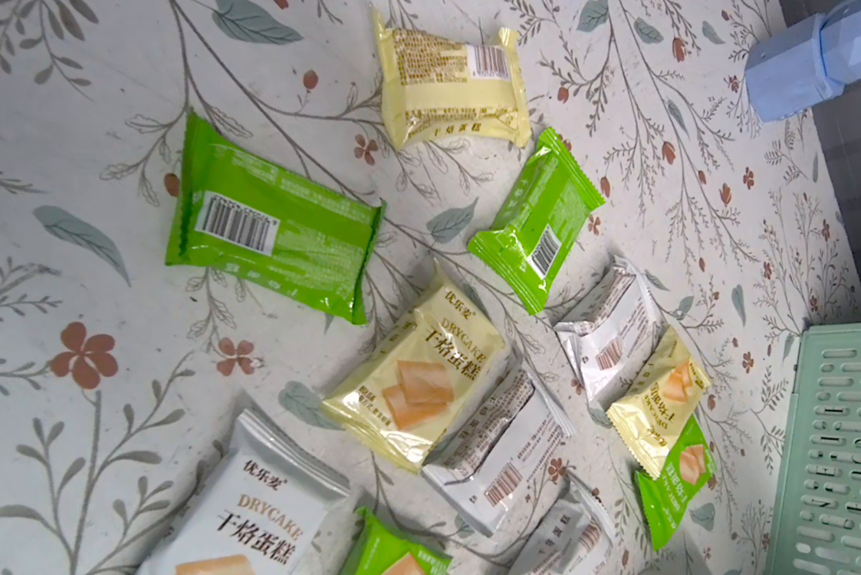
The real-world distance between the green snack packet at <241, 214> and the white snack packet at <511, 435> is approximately 0.150 m.
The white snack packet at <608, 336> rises 0.026 m from the tabletop.
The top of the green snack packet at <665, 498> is 0.017 m above the tabletop.
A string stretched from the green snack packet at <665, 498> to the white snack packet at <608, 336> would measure 0.114 m.
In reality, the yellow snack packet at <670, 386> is 0.043 m wide.
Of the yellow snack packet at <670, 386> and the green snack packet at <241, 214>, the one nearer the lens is the green snack packet.
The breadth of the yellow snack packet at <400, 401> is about 0.046 m.
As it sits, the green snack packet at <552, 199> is 0.018 m tall.
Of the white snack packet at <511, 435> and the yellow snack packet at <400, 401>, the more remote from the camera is the white snack packet.
